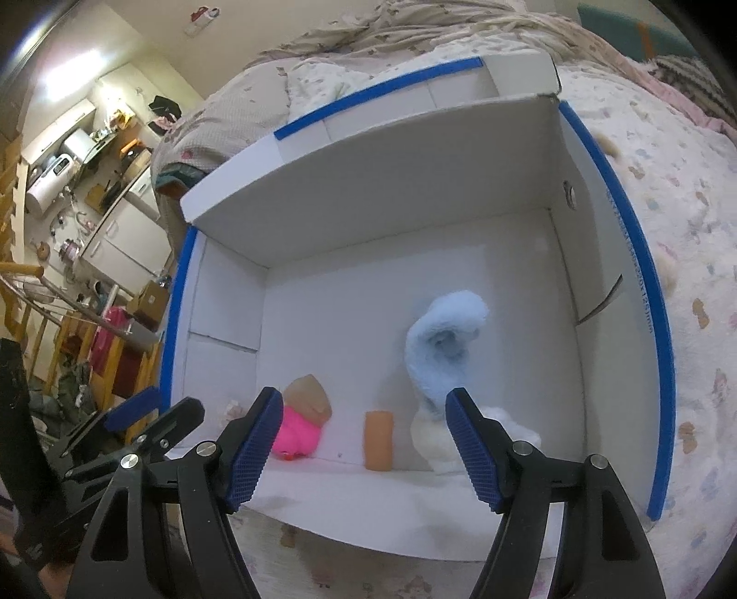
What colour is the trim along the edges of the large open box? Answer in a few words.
Blue

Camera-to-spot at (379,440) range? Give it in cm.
The camera is 21.4 centimetres from the spot at (379,440).

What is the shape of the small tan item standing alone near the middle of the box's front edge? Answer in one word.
Rectangular

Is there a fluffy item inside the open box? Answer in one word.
Yes

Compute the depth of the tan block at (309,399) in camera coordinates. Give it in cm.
It's roughly 23.7 centimetres from the lens.

